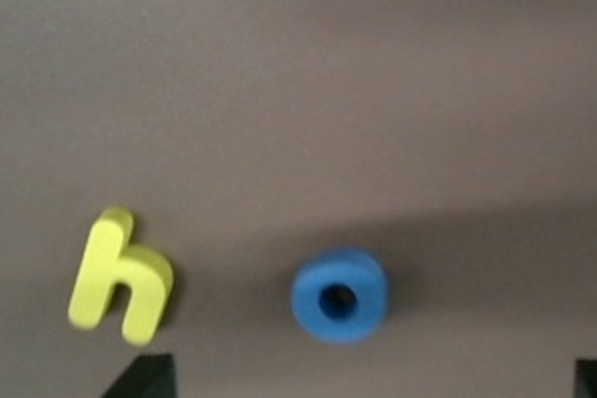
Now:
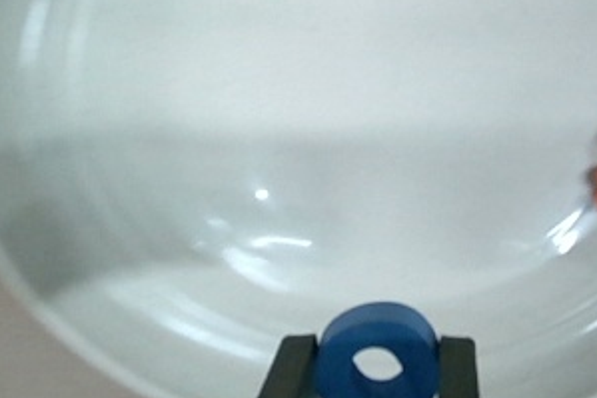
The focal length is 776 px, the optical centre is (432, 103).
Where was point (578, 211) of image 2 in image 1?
out of view
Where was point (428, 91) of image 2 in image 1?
out of view
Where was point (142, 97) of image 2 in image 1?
out of view
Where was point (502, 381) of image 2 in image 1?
out of view
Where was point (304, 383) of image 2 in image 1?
on the gripper
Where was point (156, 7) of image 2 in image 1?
out of view
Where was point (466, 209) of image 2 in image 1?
out of view
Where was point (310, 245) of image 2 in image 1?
out of view
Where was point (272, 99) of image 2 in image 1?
out of view
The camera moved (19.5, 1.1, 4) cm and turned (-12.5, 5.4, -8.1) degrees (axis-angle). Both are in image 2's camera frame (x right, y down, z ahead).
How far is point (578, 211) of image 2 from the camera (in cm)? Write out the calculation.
Match in image 1: out of view, so can't triangulate
Depth ≈ 21.4 cm
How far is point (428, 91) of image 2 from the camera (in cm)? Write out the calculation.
Match in image 1: out of view, so can't triangulate
Depth ≈ 19.3 cm
